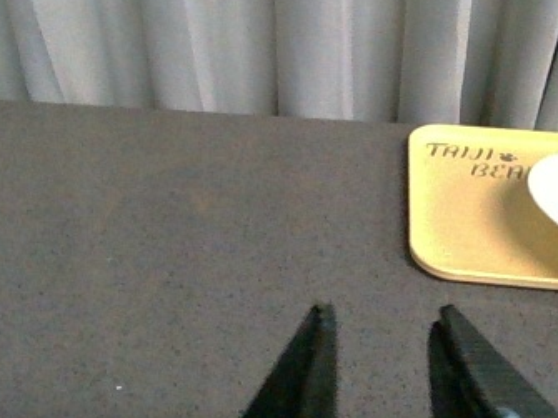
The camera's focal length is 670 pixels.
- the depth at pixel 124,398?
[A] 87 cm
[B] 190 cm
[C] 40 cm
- C
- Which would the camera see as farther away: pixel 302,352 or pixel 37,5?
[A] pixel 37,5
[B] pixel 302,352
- A
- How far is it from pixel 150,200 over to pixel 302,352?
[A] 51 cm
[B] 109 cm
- A
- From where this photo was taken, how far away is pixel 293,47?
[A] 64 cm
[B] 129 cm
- A
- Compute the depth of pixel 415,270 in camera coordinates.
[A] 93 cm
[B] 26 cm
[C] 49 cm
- C
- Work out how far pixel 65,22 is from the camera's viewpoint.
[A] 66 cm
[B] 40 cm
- A
